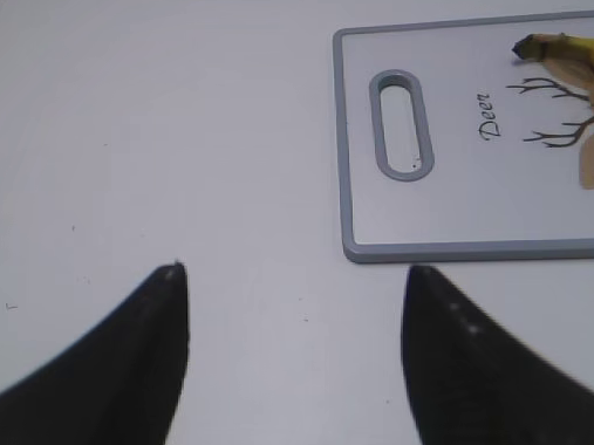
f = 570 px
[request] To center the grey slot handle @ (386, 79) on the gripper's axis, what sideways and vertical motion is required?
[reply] The alignment correction needed for the grey slot handle @ (386, 79) in the gripper frame is 79 mm to the right and 34 mm down.
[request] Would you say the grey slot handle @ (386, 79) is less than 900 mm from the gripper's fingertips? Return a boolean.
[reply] True
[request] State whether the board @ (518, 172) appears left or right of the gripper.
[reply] To center on the board, the arm must translate right.
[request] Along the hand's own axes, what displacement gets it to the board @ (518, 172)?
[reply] Measured from the fingertips in the gripper's frame, the board @ (518, 172) lies 156 mm to the right, 77 mm down and 264 mm forward.
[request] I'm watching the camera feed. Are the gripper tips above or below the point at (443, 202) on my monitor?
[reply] In the picture, the gripper tips are below the point at (443, 202).
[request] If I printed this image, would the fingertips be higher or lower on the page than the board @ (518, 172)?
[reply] In the image, the fingertips appear lower than the board @ (518, 172).
